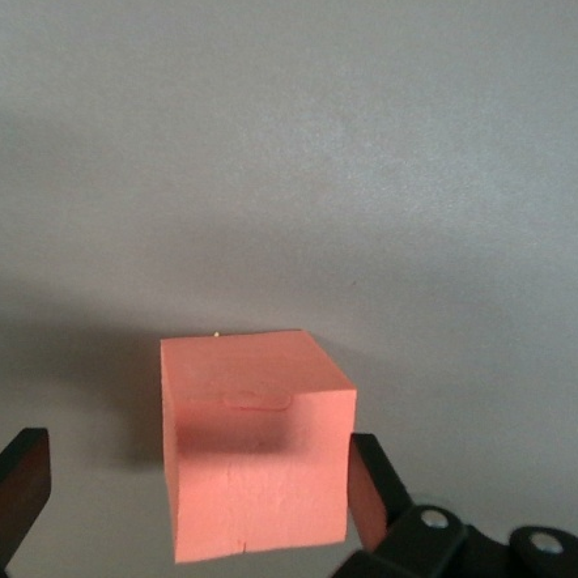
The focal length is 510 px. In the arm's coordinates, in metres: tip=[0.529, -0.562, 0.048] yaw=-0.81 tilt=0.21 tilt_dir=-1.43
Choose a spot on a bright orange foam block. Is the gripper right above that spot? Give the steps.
Bright orange foam block: pixel (258, 404)
Spot straight below the gripper: (199, 461)
Offset right in the picture ≈ 0.019 m
Offset up in the picture ≈ 0.021 m
Picture right, in the arm's axes = (cos(yaw), sin(yaw)) = (cos(-0.81), sin(-0.81)) = (0.689, -0.724)
Picture up, in the arm's axes = (-sin(yaw), cos(yaw)) = (0.724, 0.689)
Move = offset right × picture right + offset up × picture up = 0.019 × (0.689, -0.724) + 0.021 × (0.724, 0.689) = (0.028, 0.001) m
Goal = tip + move = (0.529, -0.562) + (0.028, 0.001) = (0.557, -0.561) m
Length of the move = √(0.028² + 0.001²) = 0.028 m
Lined up (within 0.02 m)? 0.028 ≥ 0.02, so no
